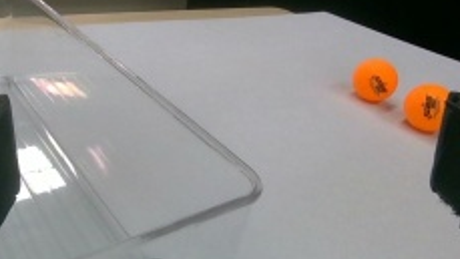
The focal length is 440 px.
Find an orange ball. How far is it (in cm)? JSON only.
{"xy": [374, 77], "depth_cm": 39.2}
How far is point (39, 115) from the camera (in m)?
0.287
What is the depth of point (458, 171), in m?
0.078
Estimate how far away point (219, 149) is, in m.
0.145
